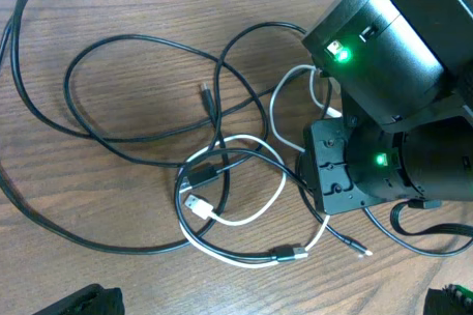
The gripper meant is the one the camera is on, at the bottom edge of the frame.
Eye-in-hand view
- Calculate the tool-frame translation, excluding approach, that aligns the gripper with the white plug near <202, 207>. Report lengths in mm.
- left by 69 millimeters / down by 85 millimeters
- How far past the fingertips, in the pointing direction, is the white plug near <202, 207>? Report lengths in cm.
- about 20.3 centimeters
